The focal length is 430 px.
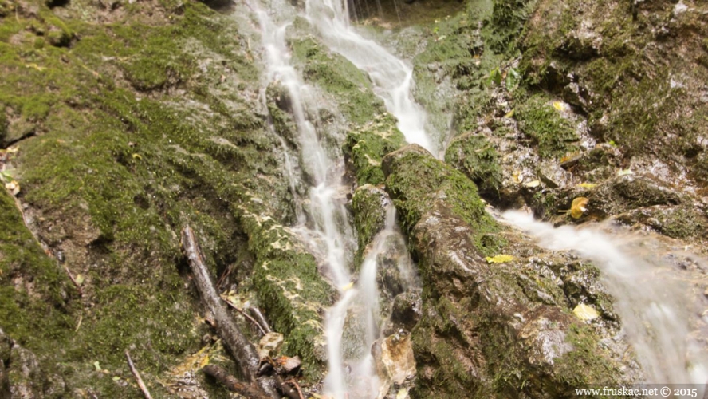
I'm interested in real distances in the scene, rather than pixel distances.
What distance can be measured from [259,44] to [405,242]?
23.2 feet

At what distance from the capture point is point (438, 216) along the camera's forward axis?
15.7ft

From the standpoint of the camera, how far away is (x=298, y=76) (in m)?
9.26

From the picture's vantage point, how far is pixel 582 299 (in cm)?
366

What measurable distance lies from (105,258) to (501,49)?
25.5 feet

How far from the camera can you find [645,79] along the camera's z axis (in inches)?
221

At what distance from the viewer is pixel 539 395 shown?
10.4 ft

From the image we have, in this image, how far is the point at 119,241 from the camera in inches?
226

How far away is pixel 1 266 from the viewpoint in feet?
15.2

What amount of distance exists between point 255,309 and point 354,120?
4.06 metres

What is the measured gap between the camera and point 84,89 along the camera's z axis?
23.7 ft

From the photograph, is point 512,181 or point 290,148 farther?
point 290,148

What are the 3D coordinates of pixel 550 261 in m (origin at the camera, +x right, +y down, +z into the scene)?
(1.84, 0.58, 4.00)

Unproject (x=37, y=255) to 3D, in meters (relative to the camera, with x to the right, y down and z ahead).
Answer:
(-3.71, 0.66, 5.01)

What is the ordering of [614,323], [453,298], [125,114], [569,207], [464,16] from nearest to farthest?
[614,323] < [453,298] < [569,207] < [125,114] < [464,16]

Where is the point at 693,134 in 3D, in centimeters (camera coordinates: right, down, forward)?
(395, -76, 498)

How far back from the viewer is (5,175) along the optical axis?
5621 mm

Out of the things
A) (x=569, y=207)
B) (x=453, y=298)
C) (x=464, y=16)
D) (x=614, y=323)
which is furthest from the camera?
(x=464, y=16)

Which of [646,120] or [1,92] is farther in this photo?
[1,92]

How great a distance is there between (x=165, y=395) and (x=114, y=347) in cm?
88

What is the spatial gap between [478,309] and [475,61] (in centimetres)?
624

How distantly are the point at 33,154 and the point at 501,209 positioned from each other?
6.61 m

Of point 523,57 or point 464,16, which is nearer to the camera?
point 523,57
